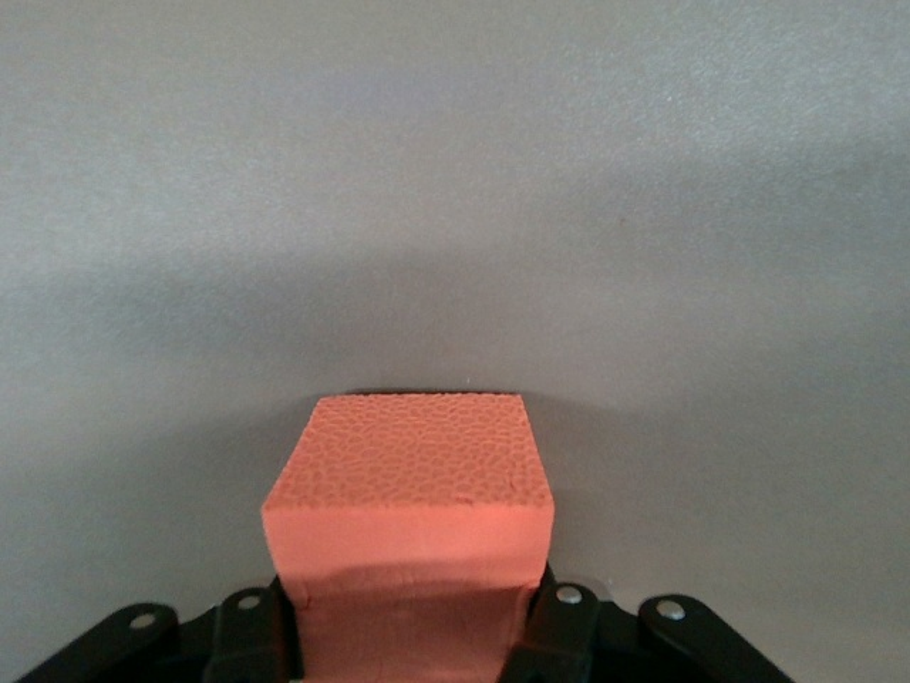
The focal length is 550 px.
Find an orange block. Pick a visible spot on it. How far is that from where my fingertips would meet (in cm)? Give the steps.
Where the fingertips would meet: at (422, 544), depth: about 16.4 cm
Orange block: at (408, 505), depth: about 11.3 cm
Ahead = object depth - fingertip depth = 11.3 - 16.4 = -5.1 cm
Right of the fingertips: about 0.1 cm
Down from the fingertips: about -2.6 cm
Distance = sqrt(ahead^2 + right^2 + down^2) = sqrt((-5.1)^2 + 0.1^2 + (-2.6)^2) = 5.7 cm
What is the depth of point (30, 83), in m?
0.15
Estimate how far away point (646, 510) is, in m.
0.17
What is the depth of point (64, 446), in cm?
17.8
